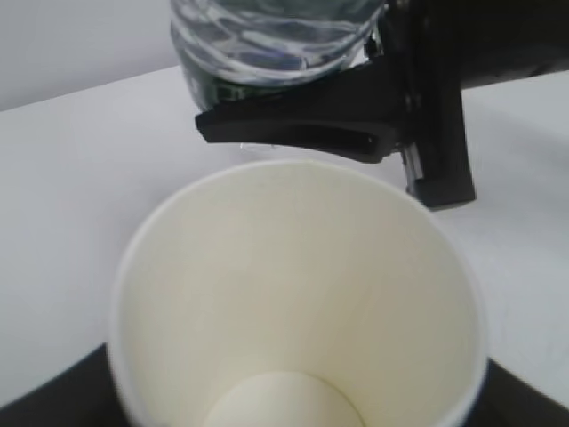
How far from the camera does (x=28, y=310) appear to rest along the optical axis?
0.203 metres

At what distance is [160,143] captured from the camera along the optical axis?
32.0 centimetres

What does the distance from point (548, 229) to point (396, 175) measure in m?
0.099

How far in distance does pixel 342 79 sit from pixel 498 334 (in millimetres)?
150

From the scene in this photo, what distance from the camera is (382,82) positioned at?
140 millimetres

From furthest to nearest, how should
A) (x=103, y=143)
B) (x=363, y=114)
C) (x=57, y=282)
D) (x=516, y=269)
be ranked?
(x=103, y=143) → (x=516, y=269) → (x=57, y=282) → (x=363, y=114)

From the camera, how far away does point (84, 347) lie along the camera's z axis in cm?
19.0

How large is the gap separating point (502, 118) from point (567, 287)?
0.199 meters

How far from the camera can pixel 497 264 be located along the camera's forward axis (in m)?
0.249

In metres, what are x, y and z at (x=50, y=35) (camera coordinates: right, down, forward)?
(-0.191, -0.133, 0.360)

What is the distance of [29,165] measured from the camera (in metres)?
0.290

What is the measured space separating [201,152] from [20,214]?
0.388 ft

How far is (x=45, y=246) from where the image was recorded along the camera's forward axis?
234 mm

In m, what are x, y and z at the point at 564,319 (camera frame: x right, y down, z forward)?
(0.140, 0.061, 0.221)

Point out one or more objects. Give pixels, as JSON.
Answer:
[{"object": "cup", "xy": [293, 294]}]

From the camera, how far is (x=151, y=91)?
0.385m

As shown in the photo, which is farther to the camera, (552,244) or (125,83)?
(125,83)

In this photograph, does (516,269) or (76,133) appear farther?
(76,133)
